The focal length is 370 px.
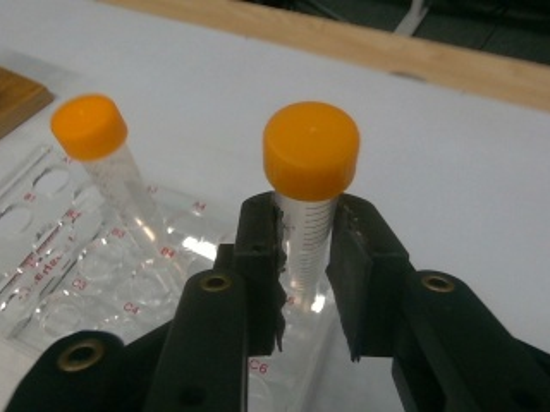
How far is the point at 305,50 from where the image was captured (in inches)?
14.92

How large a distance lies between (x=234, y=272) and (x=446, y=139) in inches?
9.60

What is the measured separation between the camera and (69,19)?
0.40 meters

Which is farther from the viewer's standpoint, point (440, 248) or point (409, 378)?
point (440, 248)

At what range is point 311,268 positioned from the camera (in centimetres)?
9.8

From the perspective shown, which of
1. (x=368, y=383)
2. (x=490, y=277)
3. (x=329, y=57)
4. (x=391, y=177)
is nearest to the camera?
(x=368, y=383)

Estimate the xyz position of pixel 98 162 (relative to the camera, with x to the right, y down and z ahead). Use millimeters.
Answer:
(-57, -14, 119)

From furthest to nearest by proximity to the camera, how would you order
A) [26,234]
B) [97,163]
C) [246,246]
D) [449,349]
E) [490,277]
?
[490,277] → [26,234] → [97,163] → [246,246] → [449,349]

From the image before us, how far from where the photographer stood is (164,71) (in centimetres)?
33.4

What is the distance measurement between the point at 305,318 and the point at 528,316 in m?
0.12

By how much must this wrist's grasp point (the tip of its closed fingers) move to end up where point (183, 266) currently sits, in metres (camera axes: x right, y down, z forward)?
(-0.041, 0.016, 0.027)

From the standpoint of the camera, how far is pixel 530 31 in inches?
58.15

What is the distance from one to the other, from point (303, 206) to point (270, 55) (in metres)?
0.30

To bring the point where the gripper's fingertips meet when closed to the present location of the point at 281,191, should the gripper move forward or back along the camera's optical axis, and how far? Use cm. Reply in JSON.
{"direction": "back", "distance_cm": 4.2}

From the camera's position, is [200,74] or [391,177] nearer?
[391,177]

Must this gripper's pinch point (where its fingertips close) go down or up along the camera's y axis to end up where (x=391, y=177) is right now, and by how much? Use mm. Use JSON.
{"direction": "up", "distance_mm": 25}

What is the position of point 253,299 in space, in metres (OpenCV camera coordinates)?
(-0.004, 0.019, 0.076)

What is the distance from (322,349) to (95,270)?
11.3 centimetres

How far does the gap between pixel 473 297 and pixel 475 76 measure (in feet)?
1.13

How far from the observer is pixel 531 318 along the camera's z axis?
0.19 metres

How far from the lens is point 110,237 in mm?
148

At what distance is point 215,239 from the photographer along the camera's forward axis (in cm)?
14.6

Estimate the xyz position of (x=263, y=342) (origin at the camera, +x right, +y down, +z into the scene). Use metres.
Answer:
(-0.002, 0.029, 0.080)

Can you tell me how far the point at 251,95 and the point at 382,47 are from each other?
0.528 ft

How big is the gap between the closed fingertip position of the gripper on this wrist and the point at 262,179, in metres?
0.14

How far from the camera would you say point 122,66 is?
0.34 metres
